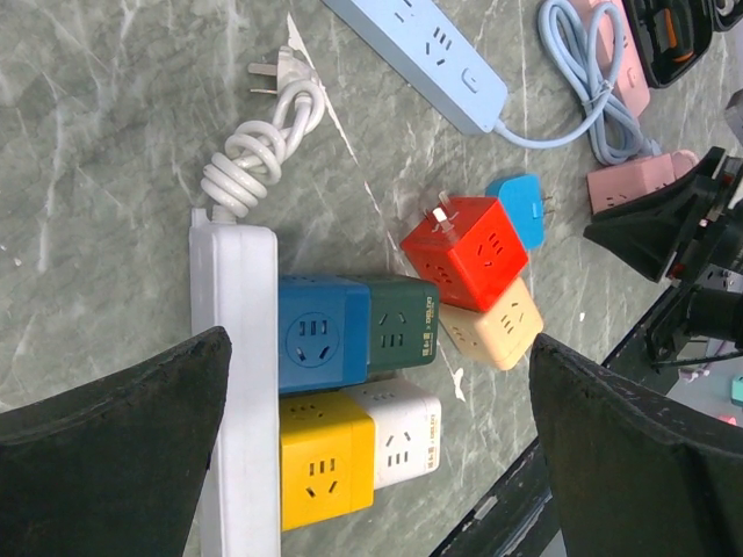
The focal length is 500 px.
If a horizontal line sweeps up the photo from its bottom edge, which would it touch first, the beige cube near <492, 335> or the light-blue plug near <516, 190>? The beige cube.
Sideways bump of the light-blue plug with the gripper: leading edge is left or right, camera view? Right.
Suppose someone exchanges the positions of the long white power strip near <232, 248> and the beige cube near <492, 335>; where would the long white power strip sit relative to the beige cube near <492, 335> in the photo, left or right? Right.
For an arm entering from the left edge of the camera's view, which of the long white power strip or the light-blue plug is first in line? The long white power strip.
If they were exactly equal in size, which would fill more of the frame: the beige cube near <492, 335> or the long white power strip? The long white power strip.
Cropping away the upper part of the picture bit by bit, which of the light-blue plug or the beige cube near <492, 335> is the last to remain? The beige cube.
